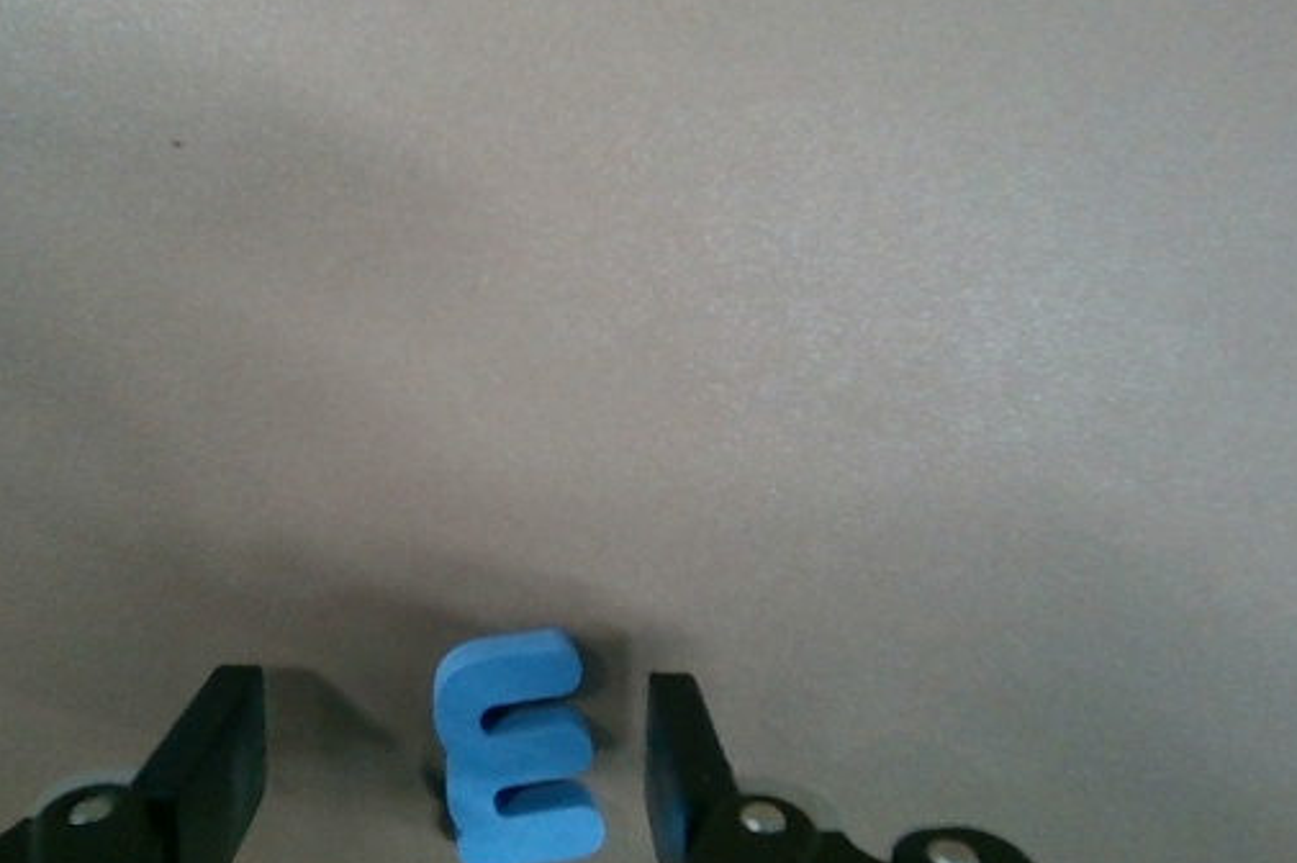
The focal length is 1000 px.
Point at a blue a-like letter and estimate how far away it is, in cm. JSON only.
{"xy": [517, 746], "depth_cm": 15.6}
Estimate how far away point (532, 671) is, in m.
0.155
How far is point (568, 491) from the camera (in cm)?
16.0
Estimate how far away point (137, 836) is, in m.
0.108
